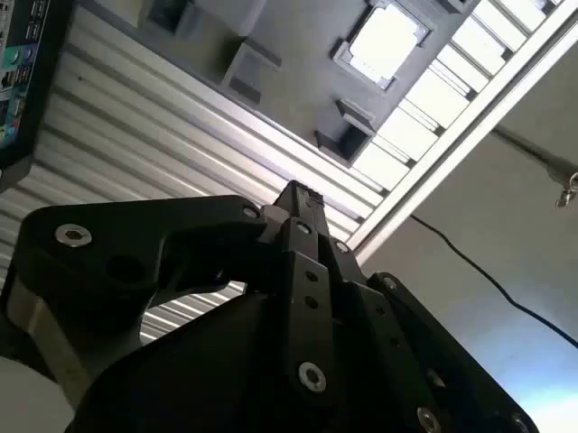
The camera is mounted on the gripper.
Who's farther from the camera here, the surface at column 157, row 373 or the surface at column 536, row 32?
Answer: surface at column 536, row 32
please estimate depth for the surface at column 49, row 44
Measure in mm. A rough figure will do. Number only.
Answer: 275
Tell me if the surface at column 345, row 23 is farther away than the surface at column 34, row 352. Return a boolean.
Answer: true
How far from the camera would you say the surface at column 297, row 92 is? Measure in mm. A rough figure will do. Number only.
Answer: 310
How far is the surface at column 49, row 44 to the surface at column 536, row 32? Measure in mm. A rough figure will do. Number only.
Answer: 394
